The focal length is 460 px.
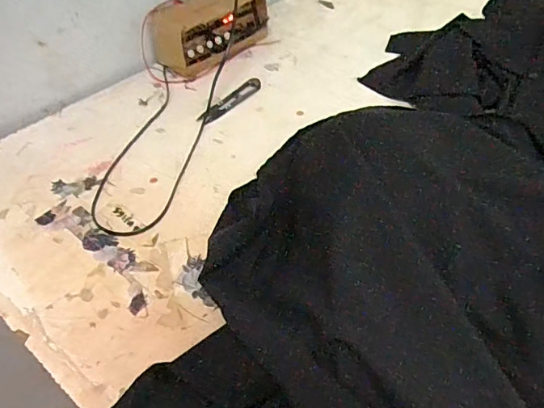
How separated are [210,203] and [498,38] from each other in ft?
1.538

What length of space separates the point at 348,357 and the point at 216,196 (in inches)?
9.84

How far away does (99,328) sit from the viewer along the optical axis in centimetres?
43.6

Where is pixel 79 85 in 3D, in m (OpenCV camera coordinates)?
(-0.266, -0.165, 0.671)

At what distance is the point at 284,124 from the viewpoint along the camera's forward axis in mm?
627

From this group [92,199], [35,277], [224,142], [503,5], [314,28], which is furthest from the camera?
[314,28]

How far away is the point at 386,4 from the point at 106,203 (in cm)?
61.5

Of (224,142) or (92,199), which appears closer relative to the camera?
(92,199)

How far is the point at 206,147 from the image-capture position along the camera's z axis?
0.599 metres

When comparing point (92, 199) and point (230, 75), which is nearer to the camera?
point (92, 199)

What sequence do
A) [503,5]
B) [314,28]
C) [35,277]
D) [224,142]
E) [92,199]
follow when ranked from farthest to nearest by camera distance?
[314,28], [503,5], [224,142], [92,199], [35,277]

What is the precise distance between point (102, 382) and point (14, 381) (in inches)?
25.25

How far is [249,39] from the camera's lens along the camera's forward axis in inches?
29.97

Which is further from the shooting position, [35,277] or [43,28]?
[43,28]

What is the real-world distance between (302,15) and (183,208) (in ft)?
1.575

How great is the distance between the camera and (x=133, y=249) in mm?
493

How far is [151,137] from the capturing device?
0.613 metres

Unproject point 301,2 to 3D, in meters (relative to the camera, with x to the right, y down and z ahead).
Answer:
(0.055, -0.375, 0.871)

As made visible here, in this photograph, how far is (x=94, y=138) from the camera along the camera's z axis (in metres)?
0.612

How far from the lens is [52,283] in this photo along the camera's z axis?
46.9cm

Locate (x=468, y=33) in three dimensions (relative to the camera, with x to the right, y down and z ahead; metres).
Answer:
(0.288, -0.250, 0.667)

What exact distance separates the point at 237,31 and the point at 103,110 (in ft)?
0.801

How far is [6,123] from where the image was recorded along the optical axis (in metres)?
0.618
